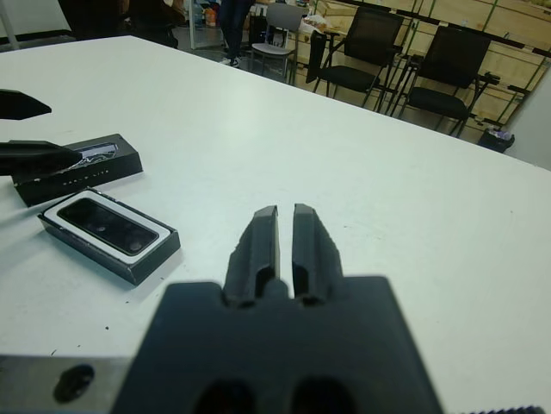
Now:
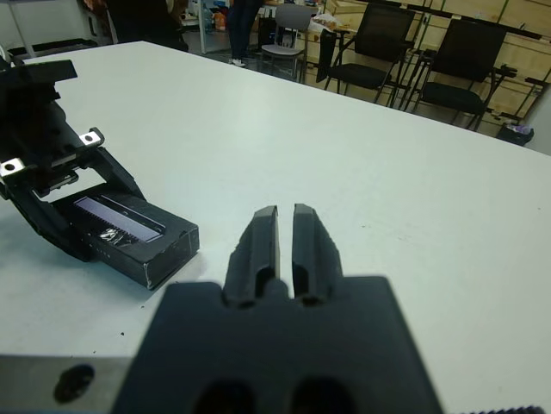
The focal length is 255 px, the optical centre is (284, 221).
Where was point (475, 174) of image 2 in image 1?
[453, 178]
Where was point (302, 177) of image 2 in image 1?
[289, 177]
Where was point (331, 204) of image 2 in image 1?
[316, 205]
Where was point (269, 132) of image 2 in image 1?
[257, 132]
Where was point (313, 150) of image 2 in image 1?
[300, 151]
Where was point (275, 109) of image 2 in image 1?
[263, 110]
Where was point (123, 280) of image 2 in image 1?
[108, 276]
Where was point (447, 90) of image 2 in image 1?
[432, 95]
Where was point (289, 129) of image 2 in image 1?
[277, 130]
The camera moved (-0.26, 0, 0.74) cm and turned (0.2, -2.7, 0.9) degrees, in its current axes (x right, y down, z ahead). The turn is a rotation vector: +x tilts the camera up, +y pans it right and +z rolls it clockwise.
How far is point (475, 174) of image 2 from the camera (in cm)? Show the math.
In image 1: (453, 178)
Lens distortion: small
With the camera's turn undone = (453, 178) rotated by (-0.2, 2.7, -0.9) degrees = (470, 175)
Shift in x = 470 − 475 = -5 px, too small to triangulate
Depth ≈ 37.7 cm
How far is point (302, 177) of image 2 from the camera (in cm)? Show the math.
In image 1: (289, 177)
Lens distortion: small
With the camera's turn undone = (289, 177) rotated by (-0.2, 2.7, -0.9) degrees = (300, 178)
Shift in x = 300 − 302 = -2 px, too small to triangulate
Depth ≈ 32.7 cm
